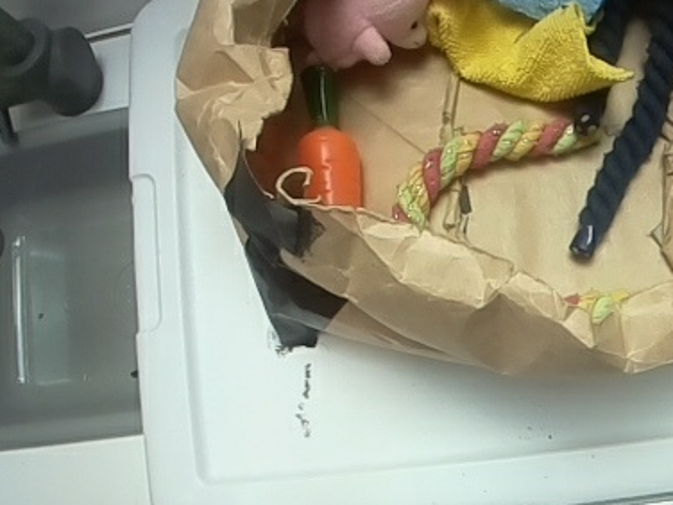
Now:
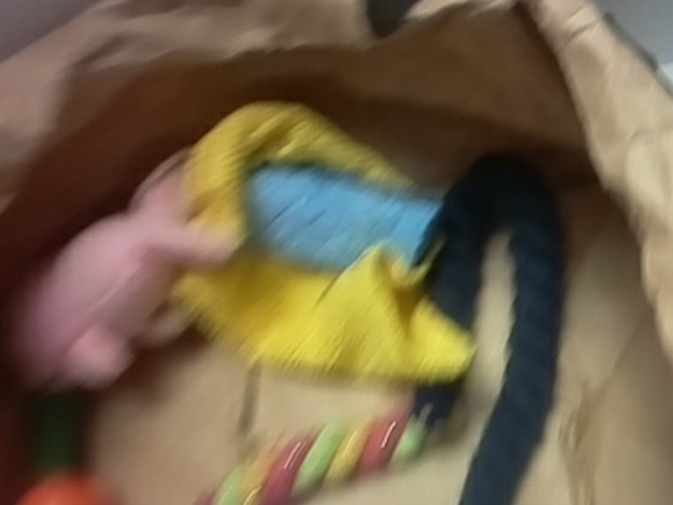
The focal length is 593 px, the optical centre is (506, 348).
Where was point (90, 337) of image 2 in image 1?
[372, 31]
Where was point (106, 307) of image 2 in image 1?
[391, 10]
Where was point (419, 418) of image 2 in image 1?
[577, 124]
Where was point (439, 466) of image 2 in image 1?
[579, 162]
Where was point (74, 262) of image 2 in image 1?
out of view
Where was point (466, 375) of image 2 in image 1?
[606, 107]
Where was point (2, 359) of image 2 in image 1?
[301, 37]
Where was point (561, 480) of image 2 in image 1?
[658, 183]
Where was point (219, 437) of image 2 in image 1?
[433, 124]
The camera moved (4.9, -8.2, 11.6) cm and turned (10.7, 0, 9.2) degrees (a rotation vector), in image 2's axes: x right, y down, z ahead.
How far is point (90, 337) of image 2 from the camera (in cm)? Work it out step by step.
Same point in image 1: (372, 31)
Lens distortion: too large to triangulate
Depth ≈ 18.0 cm
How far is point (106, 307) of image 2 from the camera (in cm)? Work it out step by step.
Same point in image 1: (391, 10)
Lens distortion: too large to triangulate
Depth ≈ 17.7 cm
